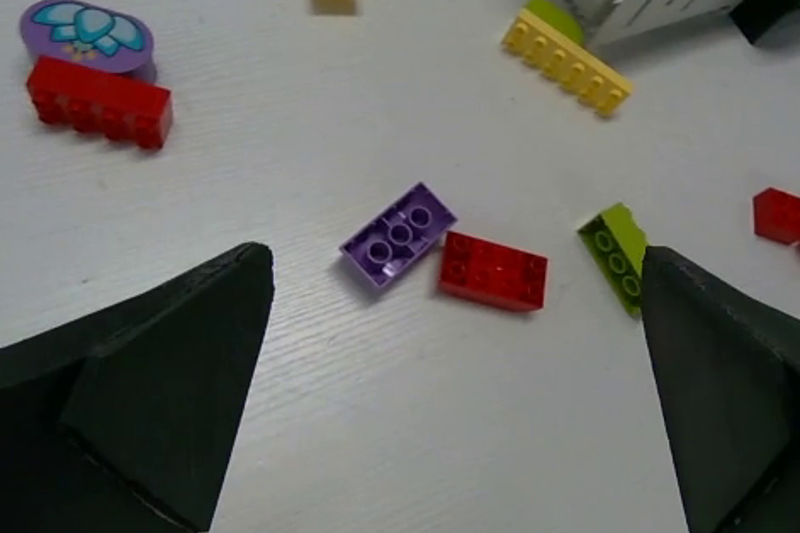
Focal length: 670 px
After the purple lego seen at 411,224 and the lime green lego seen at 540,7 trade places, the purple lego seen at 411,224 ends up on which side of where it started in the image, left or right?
right

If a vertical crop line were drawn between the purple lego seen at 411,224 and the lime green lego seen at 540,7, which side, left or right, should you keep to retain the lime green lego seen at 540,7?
right

